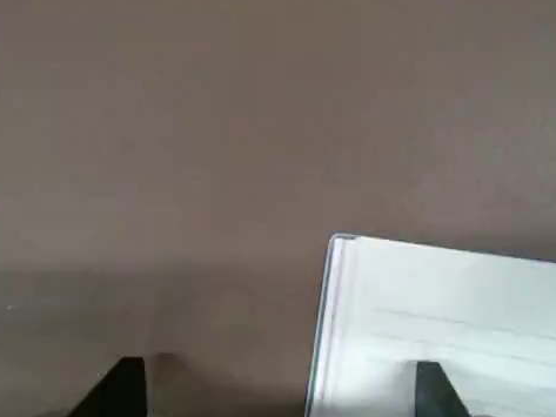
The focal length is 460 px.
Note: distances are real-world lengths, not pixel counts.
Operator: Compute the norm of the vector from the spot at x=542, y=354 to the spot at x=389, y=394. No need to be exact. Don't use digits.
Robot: Five centimetres.
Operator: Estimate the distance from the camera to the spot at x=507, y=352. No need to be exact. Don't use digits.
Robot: Fourteen centimetres.
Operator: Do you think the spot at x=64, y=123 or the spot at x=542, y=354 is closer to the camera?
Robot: The spot at x=542, y=354.
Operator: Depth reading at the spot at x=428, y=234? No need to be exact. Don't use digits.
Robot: Fifteen centimetres.
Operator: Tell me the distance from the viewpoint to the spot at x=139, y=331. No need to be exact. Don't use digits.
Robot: Sixteen centimetres.
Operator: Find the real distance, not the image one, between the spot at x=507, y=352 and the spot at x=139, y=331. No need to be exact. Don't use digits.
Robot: Twelve centimetres.
